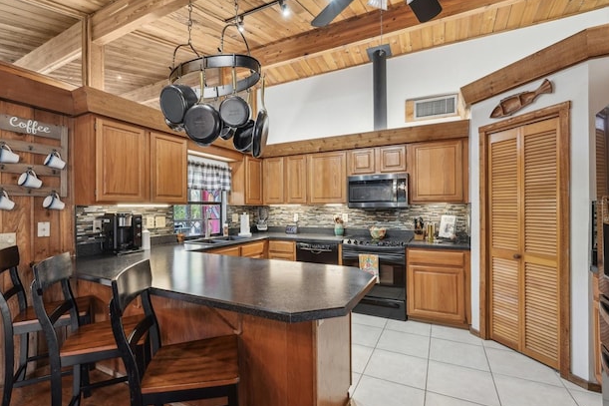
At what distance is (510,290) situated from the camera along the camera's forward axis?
9.26 feet

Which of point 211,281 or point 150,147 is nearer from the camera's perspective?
point 211,281

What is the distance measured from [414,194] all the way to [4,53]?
209 inches

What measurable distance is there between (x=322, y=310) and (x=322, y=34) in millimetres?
3428

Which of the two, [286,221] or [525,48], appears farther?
[286,221]

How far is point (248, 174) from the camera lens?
4612 mm

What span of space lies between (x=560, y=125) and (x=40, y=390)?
448 cm

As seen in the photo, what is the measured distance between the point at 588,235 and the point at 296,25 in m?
3.46

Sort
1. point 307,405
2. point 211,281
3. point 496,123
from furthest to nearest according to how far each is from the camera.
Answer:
point 496,123, point 211,281, point 307,405

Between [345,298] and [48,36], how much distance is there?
4157 mm

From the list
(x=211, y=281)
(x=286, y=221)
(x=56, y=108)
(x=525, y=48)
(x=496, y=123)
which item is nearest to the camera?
(x=211, y=281)

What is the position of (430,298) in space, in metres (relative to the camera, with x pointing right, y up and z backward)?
(1.46, -1.11, -3.44)

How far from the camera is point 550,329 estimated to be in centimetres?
247

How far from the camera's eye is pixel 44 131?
7.96ft

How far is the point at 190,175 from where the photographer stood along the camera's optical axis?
395cm

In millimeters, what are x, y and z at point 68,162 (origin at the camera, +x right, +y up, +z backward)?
(-2126, 367, -2615)

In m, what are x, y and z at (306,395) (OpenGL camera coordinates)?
(0.01, -0.92, -1.42)

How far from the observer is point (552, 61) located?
237 centimetres

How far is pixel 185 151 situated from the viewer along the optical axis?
348cm

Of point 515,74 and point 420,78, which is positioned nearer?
point 515,74

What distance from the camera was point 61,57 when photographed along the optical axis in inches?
122

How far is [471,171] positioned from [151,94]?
15.8 ft

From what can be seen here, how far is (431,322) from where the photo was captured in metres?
3.47
